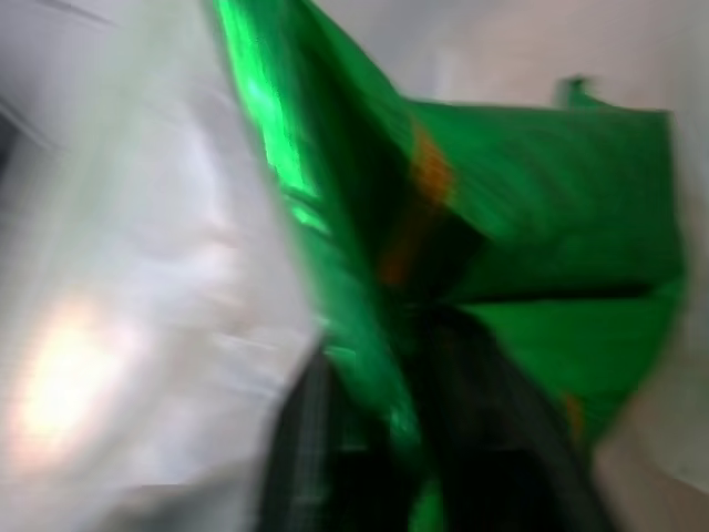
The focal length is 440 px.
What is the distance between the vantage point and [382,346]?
6.2 centimetres

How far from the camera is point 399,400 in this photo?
0.203ft

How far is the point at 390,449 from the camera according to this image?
0.062m

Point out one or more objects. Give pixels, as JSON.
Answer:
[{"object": "glossy green snack packet", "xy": [532, 222]}]

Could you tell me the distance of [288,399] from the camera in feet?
0.214

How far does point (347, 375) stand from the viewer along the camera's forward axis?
64mm

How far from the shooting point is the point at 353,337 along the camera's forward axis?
6.3cm

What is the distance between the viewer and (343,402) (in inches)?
2.45
